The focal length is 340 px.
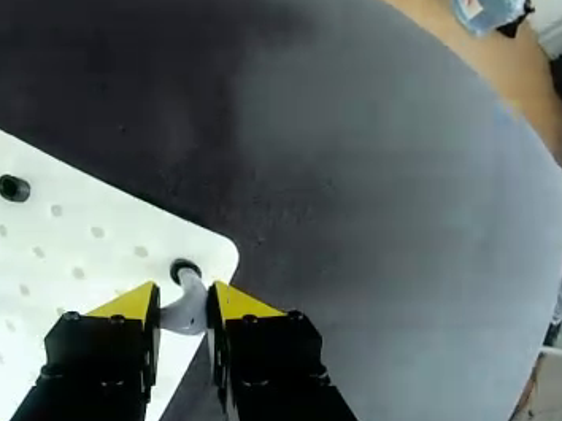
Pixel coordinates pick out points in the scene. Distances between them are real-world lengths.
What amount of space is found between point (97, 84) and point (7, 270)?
0.315 ft

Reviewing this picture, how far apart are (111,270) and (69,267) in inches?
0.74

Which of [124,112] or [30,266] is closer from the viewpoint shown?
[30,266]

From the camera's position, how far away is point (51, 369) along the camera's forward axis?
0.06 meters

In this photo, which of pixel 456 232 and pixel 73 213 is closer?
pixel 73 213

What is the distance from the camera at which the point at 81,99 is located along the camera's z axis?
0.415 feet

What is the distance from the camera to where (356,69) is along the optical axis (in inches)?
7.00

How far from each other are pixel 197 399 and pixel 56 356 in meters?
0.10

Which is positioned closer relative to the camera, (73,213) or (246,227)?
(73,213)

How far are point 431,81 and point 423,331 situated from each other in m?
0.16

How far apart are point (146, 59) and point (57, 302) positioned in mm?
120

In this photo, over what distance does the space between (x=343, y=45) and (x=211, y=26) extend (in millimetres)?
77

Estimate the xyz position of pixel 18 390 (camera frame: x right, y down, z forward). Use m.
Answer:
(-0.114, 0.093, 0.106)

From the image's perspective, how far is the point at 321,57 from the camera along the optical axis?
17.0 cm

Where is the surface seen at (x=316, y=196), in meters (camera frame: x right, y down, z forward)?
(0.018, -0.007, 0.165)

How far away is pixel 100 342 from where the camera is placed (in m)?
0.07

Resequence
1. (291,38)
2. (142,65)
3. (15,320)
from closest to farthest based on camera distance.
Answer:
1. (15,320)
2. (142,65)
3. (291,38)

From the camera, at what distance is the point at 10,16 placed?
0.363 feet

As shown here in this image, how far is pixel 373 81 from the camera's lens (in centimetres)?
18.1

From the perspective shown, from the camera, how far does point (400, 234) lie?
0.18 meters

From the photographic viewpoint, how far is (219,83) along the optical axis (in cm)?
15.0

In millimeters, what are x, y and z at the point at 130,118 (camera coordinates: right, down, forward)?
(-66, -41, 135)

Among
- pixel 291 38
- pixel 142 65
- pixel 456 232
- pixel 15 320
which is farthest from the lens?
pixel 456 232
